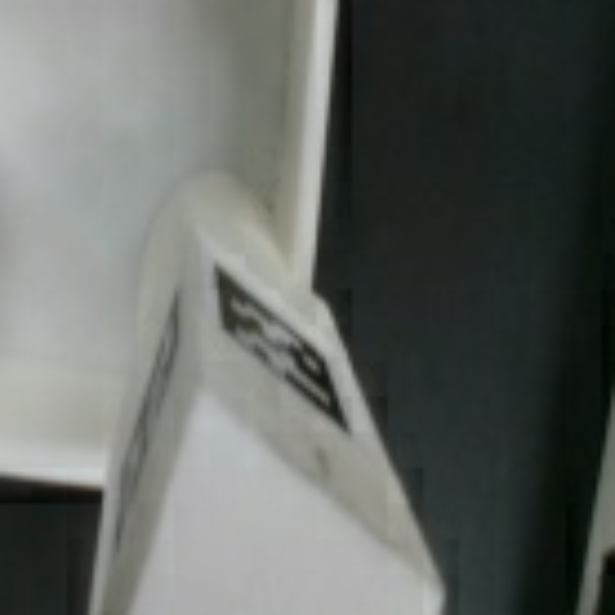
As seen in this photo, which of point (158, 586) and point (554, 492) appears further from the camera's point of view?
point (554, 492)

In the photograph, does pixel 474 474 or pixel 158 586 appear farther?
pixel 474 474

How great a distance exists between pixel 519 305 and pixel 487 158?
0.023m

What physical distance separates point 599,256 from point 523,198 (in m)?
0.022

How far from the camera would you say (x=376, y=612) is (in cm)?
7.7

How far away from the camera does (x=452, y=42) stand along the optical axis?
0.163 metres

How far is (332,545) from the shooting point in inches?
2.96

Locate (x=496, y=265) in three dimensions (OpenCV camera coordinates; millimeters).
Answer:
(45, -6, 174)

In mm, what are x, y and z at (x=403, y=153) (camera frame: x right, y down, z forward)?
(22, -20, 165)

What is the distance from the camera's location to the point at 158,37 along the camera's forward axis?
0.487ft

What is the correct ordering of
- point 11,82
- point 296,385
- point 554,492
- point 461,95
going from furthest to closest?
point 554,492 → point 461,95 → point 11,82 → point 296,385

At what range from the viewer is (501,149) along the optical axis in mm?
169

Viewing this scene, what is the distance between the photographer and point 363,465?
9.0cm

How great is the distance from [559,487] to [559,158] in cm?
4.8

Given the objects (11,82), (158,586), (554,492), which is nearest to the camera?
(158,586)

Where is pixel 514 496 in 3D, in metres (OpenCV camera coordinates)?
(0.052, 0.027, 0.185)

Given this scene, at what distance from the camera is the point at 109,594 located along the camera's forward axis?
89 millimetres

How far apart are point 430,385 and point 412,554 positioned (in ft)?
0.321

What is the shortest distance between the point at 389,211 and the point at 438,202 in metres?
0.012

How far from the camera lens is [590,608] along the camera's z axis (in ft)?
0.620

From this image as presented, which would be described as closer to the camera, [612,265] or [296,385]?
[296,385]

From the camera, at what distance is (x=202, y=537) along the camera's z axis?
73 mm
